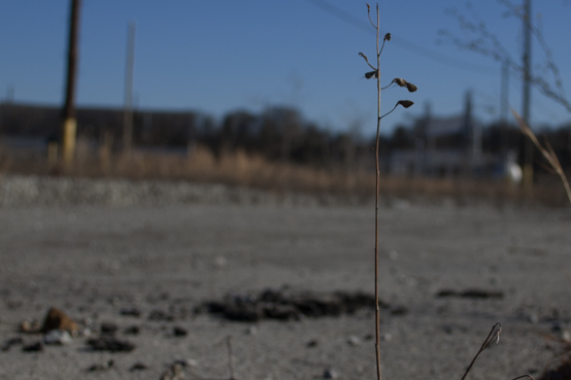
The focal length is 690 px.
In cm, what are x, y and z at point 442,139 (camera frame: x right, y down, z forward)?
(1249, -401, 5414)

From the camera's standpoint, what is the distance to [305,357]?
8.36 ft

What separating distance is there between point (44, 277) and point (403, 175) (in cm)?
1330

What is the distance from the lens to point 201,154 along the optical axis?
12105mm

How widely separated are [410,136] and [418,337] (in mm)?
48241

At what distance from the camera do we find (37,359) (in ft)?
7.98

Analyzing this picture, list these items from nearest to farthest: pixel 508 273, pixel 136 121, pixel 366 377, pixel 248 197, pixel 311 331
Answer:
pixel 366 377
pixel 311 331
pixel 508 273
pixel 248 197
pixel 136 121

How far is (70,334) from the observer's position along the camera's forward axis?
108 inches

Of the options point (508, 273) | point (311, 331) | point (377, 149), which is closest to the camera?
point (377, 149)

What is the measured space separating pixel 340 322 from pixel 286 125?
20.5 metres

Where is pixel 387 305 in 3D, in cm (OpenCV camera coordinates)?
(52, 59, 352)

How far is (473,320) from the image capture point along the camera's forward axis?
3.18 metres

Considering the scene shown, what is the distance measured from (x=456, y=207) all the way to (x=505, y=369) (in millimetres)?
12393

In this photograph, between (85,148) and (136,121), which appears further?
(136,121)

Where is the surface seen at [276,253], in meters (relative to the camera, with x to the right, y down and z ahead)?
(-0.06, 0.51, 5.57)

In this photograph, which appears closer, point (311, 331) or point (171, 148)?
point (311, 331)

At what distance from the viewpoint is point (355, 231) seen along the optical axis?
25.0ft

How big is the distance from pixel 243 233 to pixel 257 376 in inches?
183

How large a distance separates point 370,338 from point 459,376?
1.92 ft

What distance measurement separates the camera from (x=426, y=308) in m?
3.46

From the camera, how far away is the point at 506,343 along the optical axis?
2.70 m

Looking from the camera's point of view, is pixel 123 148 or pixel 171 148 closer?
pixel 123 148

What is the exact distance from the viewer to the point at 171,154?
12.0 m
